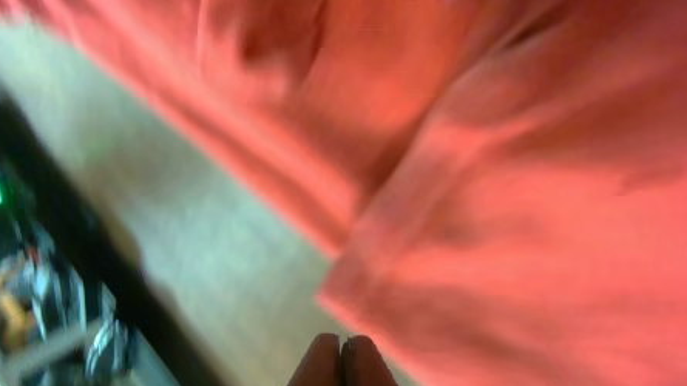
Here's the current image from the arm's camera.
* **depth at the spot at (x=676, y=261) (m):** 0.097
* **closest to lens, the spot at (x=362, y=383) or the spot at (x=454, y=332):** spot at (x=362, y=383)
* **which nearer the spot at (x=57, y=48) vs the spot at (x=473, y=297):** spot at (x=473, y=297)
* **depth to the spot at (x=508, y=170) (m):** 0.107
